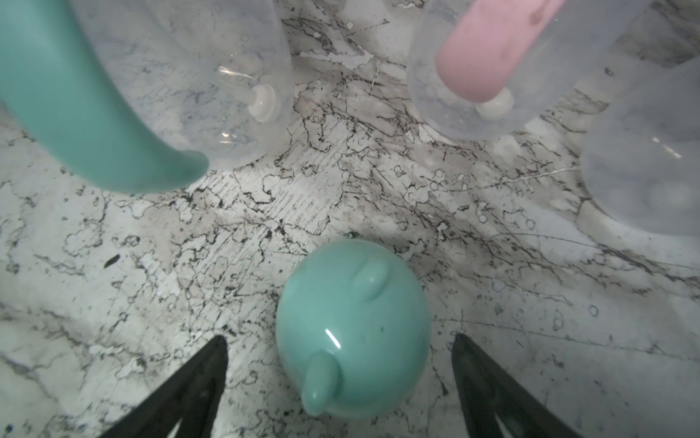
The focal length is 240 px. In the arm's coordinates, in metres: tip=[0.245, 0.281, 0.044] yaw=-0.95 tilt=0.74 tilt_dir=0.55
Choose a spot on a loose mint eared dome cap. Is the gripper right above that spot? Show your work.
Loose mint eared dome cap: at (352, 329)
Where the gripper would land: (342, 352)
Error right in the picture: about 0.002 m
Error up in the picture: about 0.010 m
Picture right, in the arm's axes = (cos(yaw), sin(yaw)) = (cos(-0.95), sin(-0.95)) = (0.582, -0.813)
Picture up, in the arm's axes = (-sin(yaw), cos(yaw)) = (0.813, 0.582)
Move = error right * picture right + error up * picture up = 0.002 * (0.582, -0.813) + 0.010 * (0.813, 0.582) = (0.009, 0.004) m
Target = tip + move = (0.245, 0.281) + (0.009, 0.004) = (0.254, 0.285) m
Length of the move = sqrt(0.009^2 + 0.004^2) = 0.010 m
Lined up (within 0.02 m)? 0.010 < 0.02, so yes
